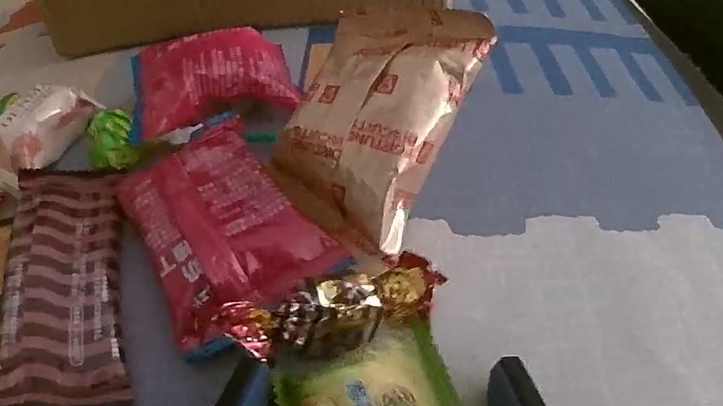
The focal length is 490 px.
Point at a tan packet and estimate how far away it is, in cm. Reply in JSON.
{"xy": [361, 141], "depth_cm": 13.7}
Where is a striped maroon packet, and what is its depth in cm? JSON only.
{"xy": [56, 356], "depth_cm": 11.5}
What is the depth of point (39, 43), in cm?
26.5
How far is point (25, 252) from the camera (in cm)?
13.1
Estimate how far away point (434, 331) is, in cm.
13.5
